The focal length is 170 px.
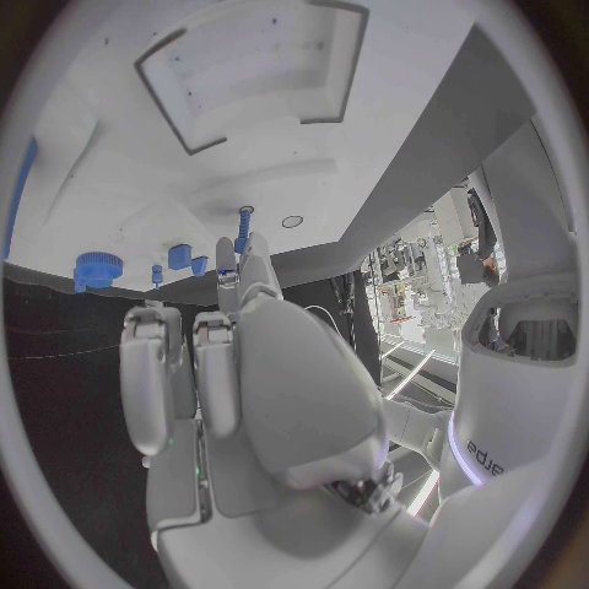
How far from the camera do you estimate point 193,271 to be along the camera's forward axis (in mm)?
180

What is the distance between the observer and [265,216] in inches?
5.61

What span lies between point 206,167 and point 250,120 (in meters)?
0.044

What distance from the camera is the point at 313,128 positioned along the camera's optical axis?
0.229ft

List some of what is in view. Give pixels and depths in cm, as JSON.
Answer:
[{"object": "blue peg", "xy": [244, 227], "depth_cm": 12.2}]

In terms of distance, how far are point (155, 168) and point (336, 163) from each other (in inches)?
4.49

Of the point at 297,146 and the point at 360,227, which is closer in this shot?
the point at 297,146

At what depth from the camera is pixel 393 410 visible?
0.359 metres

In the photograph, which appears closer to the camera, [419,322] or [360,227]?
[360,227]

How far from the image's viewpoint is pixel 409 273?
9.214ft

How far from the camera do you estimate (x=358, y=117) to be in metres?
0.065

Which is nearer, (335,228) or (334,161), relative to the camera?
(334,161)

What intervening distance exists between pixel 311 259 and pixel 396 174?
0.771 feet

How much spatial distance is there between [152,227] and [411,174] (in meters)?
0.236

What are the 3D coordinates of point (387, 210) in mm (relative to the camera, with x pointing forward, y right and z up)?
(186, 129, 89)

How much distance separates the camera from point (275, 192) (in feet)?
0.373

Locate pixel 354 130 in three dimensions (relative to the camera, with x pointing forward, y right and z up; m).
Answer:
(0.073, 0.037, 0.075)

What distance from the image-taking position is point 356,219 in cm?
19.5
